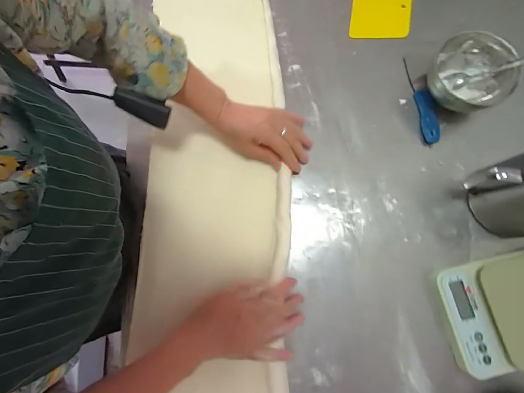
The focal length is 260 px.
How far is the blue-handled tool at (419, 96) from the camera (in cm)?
45.2
